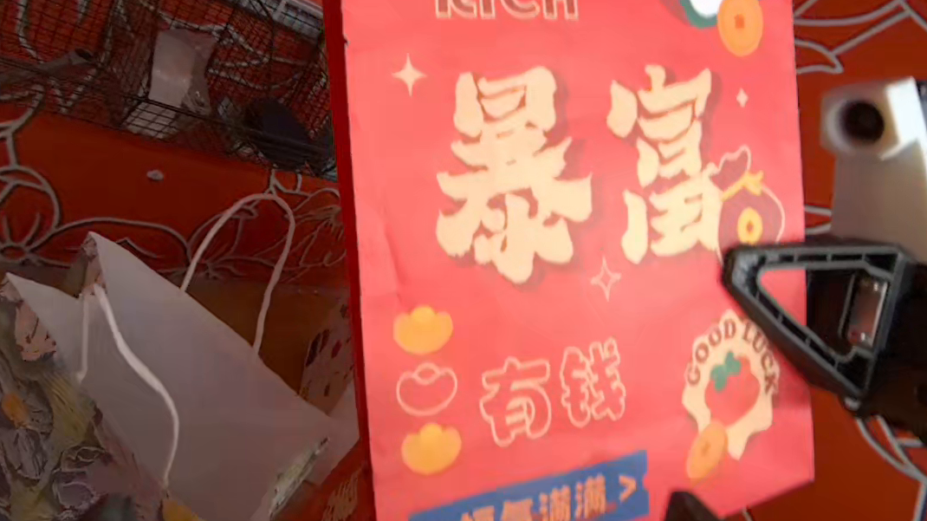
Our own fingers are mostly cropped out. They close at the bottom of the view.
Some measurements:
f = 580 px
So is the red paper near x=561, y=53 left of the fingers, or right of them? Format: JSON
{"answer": "right"}

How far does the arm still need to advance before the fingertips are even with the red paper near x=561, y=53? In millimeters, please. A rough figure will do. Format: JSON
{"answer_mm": 148}

